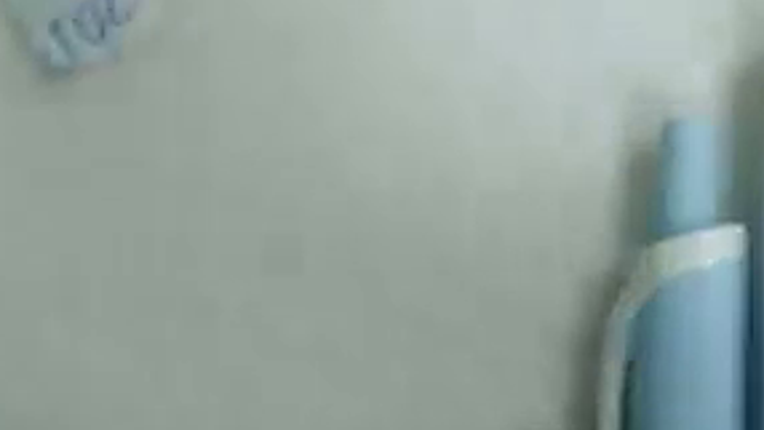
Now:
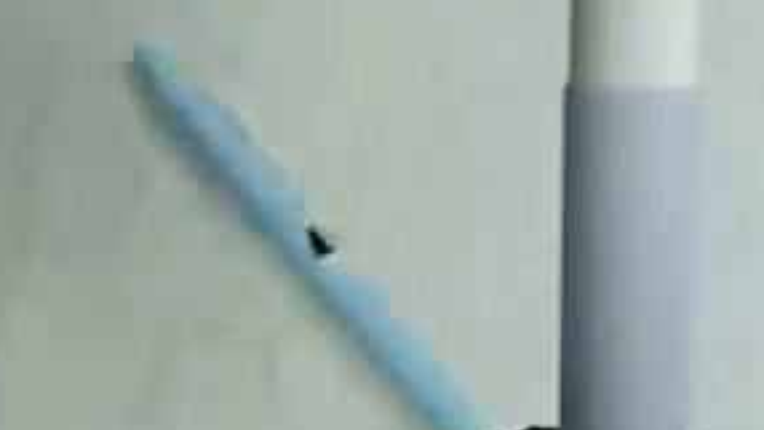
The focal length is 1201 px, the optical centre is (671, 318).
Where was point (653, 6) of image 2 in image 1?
moved
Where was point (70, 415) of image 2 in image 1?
out of view
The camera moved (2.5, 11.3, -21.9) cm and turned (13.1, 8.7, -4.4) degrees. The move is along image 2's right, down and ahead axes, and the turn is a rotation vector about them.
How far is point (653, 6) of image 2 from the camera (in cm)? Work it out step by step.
Match in image 1: it moved, so can't triangulate
Depth by eye ~ 11.7 cm
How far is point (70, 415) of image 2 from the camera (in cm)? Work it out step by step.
Match in image 1: out of view, so can't triangulate
Depth by eye ~ 29.9 cm
